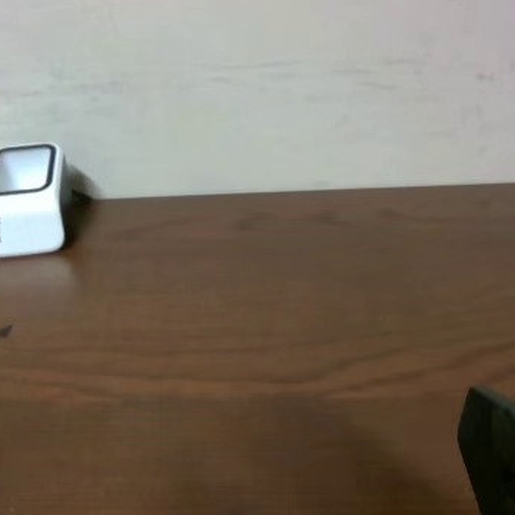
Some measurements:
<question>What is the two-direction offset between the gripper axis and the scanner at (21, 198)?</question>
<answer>left 19.5 centimeters, down 7.0 centimeters</answer>
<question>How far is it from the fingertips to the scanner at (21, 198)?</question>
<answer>approx 44.1 centimeters</answer>
